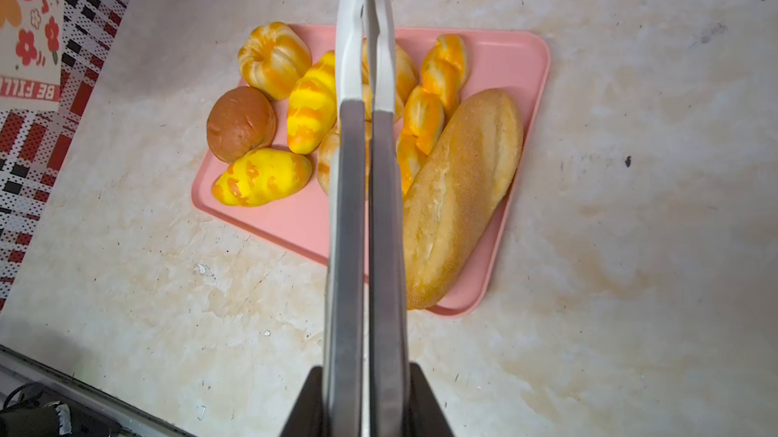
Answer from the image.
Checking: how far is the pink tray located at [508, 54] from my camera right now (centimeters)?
33.0 centimeters
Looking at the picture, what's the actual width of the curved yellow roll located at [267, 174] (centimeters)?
5.7 centimeters
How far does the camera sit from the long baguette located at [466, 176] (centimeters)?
25.6 centimeters
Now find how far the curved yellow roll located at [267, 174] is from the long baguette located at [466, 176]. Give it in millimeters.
212 millimeters
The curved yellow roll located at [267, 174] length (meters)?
0.123 meters
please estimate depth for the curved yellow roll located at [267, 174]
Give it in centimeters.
36.1 centimeters
